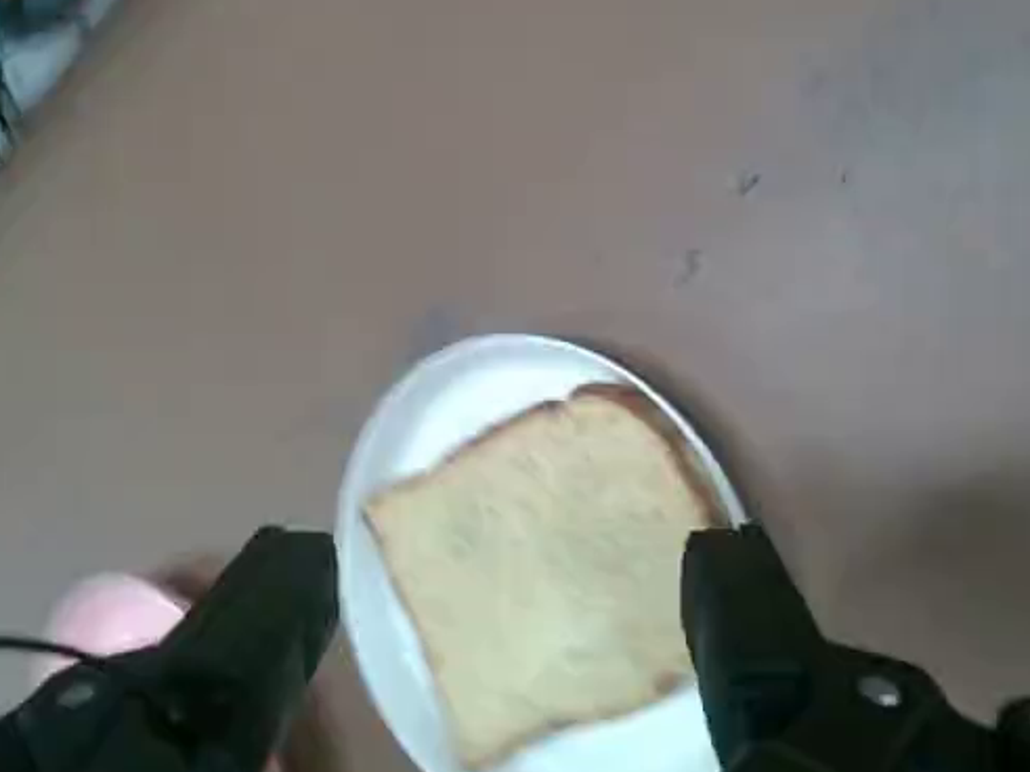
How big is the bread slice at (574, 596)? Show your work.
Real span ≈ 10.6 cm
Opposite edges: (507, 423), (620, 715)
Span in pixels = sqrt((620 - 507)^2 + (715 - 423)^2) = 313 px
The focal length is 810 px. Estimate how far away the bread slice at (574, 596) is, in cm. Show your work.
Depth = focal length * real span / span in pixels = 810 * 10.6 / 313 = 27.4 cm
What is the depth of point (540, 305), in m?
0.319
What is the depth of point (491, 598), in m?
0.300
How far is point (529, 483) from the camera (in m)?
0.294
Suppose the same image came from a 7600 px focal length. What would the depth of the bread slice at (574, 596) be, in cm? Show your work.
Depth = focal length * real span / span in pixels = 7600 * 10.6 / 313 = 257.4 cm
